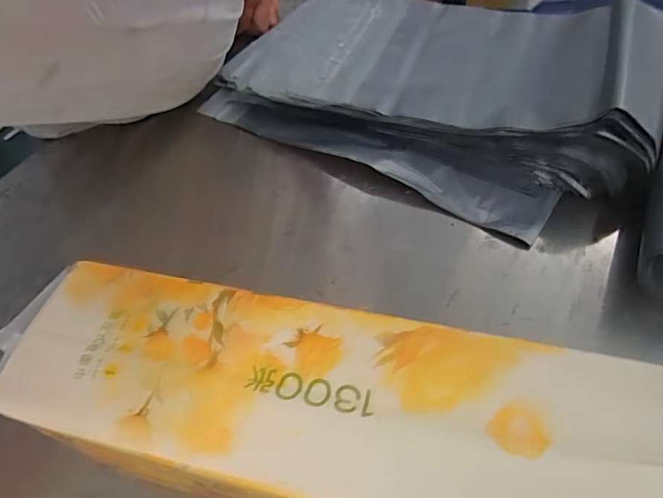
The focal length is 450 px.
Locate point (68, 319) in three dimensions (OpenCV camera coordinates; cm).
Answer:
(-13.8, 3.7, 23.7)

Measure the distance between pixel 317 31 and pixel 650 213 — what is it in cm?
42.3

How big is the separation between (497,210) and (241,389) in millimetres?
317

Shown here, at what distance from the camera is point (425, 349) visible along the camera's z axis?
8.55 inches

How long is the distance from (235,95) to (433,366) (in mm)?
459

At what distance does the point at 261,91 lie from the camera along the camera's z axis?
19.73 inches

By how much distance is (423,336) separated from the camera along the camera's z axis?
221mm

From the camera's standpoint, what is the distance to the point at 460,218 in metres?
0.432

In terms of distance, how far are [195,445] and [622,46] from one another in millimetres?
517

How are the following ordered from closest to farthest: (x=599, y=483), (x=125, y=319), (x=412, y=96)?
(x=599, y=483) < (x=125, y=319) < (x=412, y=96)

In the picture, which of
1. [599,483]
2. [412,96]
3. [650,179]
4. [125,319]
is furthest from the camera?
[412,96]

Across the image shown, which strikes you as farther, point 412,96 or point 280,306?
point 412,96

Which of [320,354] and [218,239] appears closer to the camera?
[320,354]

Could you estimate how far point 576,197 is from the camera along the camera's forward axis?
1.438 ft

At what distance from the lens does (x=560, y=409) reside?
197 mm

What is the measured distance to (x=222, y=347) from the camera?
224 mm

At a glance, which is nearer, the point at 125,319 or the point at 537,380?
the point at 537,380

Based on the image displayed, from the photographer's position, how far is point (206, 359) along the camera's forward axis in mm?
221

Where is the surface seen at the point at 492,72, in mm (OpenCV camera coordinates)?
(173, -190, 494)

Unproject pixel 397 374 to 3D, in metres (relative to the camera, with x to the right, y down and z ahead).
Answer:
(0.031, 0.058, 0.210)

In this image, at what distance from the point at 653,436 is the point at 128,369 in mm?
234

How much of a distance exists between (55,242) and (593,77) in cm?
55.1

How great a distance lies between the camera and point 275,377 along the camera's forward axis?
0.707 ft
